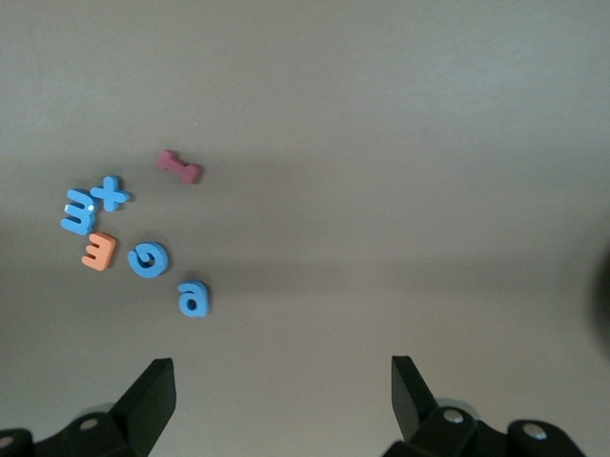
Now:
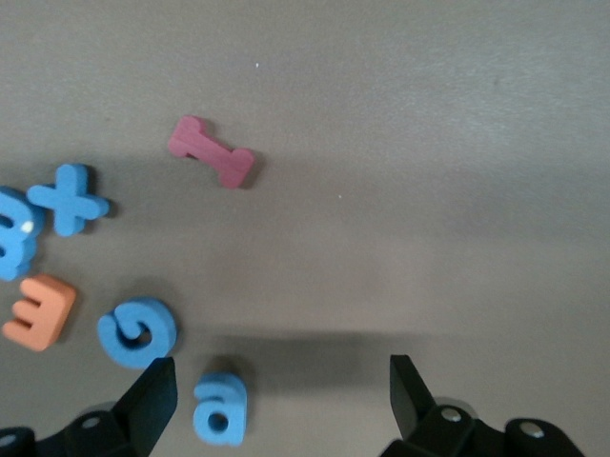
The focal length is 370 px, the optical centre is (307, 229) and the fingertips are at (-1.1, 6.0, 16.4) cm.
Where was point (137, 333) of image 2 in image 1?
[148, 259]
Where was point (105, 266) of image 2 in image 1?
[129, 226]
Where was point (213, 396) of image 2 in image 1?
[188, 291]
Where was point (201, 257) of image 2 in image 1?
[177, 219]
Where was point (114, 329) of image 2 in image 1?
[136, 257]
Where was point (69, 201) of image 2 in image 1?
[110, 194]
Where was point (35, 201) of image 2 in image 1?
[94, 195]
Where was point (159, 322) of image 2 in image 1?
[158, 253]
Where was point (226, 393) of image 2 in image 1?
[195, 289]
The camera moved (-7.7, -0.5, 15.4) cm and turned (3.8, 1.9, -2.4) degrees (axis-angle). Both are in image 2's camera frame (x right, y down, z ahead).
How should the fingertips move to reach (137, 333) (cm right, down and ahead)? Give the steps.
In image 1: (148, 259)
Lens distortion: small
With the camera's turn undone = (148, 259) rotated by (-3.8, -1.9, 2.4) degrees = (130, 277)
Parallax in y = 277 − 333 = -56 px
Pixels from centre = 277 − 229 = 48 px
Depth = (focal length × move down − pixels from centre × move ahead) / parallax = (370 × (-0.5) − 48 × 15.4) / (-56) = (-185 − 739.2) / (-56) = -924.2 / (-56) = 16.5 cm
Right of the camera = (x − centre x) × depth / focal length = (137 − 307) × 16.5 / 370 = -7.6 cm
Down from the camera = (y − centre y) × depth / focal length = (333 − 229) × 16.5 / 370 = 4.6 cm
Offset = (right, down, depth) − fingertips = (-7.6, 4.6, 16.5) − (-1.1, 6.0, 16.4) = (-6.5, -1.4, 0.1) cm
Would closing now pinch that exact spot? no
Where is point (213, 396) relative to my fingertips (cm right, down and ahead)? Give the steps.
In image 1: (188, 291)
Lens distortion: small
With the camera's turn undone = (188, 291) rotated by (-3.8, -1.9, 2.4) degrees = (170, 312)
Parallax in y = 312 − 396 = -84 px
Pixels from centre = 312 − 229 = 83 px
Depth = (focal length × move down − pixels from centre × move ahead) / parallax = (370 × (-0.5) − 83 × 15.4) / (-84) = (-185 − 1278.2) / (-84) = -1463.2 / (-84) = 17.4 cm
Right of the camera = (x − centre x) × depth / focal length = (213 − 307) × 17.4 / 370 = -4.4 cm
Down from the camera = (y − centre y) × depth / focal length = (396 − 229) × 17.4 / 370 = 7.9 cm
Offset = (right, down, depth) − fingertips = (-4.4, 7.9, 17.4) − (-1.1, 6.0, 16.4) = (-3.3, 1.9, 1.0) cm
Would closing now pinch that exact spot? no
